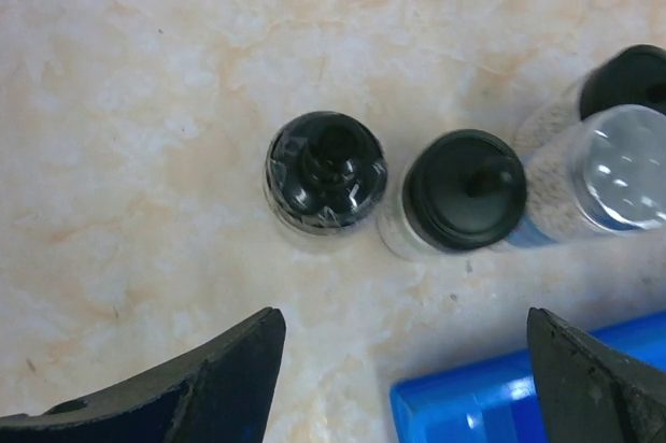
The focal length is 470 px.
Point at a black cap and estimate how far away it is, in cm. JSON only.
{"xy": [464, 194], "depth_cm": 23.1}
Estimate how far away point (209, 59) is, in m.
0.315
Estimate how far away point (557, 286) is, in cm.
36.1
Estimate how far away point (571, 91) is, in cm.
28.3
